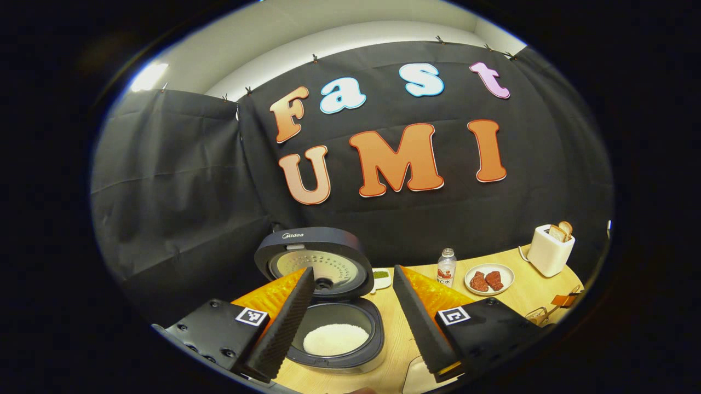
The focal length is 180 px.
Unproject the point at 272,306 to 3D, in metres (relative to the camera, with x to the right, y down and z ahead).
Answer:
(-0.046, 0.071, 0.077)

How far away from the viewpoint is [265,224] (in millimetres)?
1030

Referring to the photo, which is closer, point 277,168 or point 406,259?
point 406,259

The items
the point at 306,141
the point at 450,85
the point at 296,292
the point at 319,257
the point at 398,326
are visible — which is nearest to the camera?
the point at 296,292

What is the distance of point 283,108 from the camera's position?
0.847 m

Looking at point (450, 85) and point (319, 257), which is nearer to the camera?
point (319, 257)

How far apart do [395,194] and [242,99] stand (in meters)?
1.367

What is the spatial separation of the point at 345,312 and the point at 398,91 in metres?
0.913

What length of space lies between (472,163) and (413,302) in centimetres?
70.3

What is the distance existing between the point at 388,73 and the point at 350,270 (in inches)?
34.68

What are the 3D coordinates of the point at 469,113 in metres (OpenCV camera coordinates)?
(0.493, -0.411, 0.517)

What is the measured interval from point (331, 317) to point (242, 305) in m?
0.393

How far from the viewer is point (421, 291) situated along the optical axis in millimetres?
97

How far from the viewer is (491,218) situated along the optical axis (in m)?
0.569

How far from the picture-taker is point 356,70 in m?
0.643

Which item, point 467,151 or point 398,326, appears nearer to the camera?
point 398,326

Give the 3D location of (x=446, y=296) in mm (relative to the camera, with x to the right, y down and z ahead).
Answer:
(61, 70, 83)

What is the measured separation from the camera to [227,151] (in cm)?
86.3

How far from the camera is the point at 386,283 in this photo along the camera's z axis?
0.611 metres

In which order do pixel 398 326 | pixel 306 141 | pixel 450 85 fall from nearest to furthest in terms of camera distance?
pixel 398 326 < pixel 450 85 < pixel 306 141

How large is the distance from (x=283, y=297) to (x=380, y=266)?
31.81 inches

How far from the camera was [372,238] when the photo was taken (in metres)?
0.801

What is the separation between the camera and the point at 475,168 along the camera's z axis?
0.568 m
